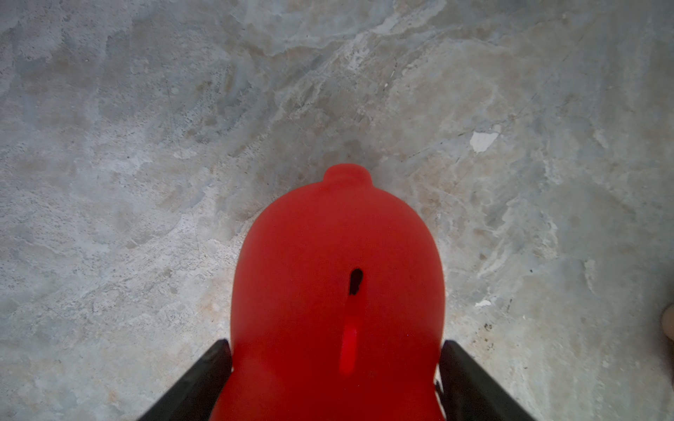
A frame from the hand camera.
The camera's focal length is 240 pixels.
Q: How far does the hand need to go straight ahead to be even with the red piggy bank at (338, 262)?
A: Approximately 1.0 cm.
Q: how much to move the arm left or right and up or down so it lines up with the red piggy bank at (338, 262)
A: The offset is 0.2 cm right and 3.2 cm up.
